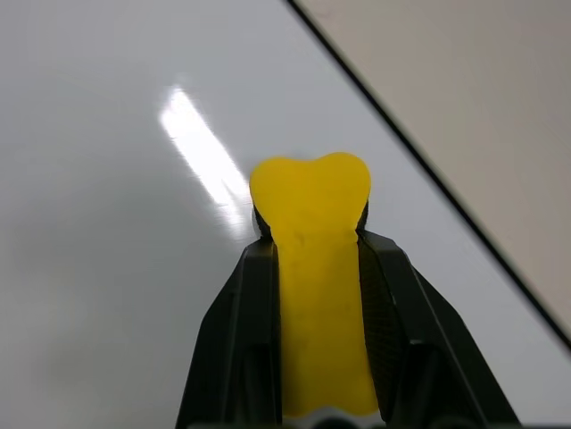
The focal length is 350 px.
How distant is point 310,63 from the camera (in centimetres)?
13.6

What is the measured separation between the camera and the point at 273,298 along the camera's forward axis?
6.8cm

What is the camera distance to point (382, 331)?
0.070 metres

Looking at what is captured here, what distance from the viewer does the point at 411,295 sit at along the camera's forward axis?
0.068 meters

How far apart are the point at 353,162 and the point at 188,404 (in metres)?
0.072

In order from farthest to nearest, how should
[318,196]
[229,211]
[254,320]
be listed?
1. [229,211]
2. [318,196]
3. [254,320]

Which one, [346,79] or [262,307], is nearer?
[262,307]

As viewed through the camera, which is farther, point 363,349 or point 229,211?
point 229,211

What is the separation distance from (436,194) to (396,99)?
0.129 feet

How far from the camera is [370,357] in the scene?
0.076 m

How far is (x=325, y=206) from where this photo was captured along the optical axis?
0.306 feet

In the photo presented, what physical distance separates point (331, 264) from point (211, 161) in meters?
0.062

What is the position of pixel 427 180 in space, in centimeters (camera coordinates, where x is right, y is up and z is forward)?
(5.2, 1.2, 12.4)

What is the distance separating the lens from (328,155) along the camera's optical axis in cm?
10.0

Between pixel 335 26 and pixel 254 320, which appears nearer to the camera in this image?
pixel 254 320

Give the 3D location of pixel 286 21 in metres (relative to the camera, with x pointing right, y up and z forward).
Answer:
(0.002, 0.077, 0.140)

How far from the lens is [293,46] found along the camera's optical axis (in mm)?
137

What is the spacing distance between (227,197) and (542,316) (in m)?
0.114

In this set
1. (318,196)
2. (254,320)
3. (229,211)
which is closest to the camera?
(254,320)

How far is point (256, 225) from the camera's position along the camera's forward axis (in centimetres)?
12.1

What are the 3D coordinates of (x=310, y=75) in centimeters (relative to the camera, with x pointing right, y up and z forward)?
(1.1, 5.3, 13.4)

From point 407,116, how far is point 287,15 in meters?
0.063

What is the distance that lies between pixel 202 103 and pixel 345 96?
0.053 metres
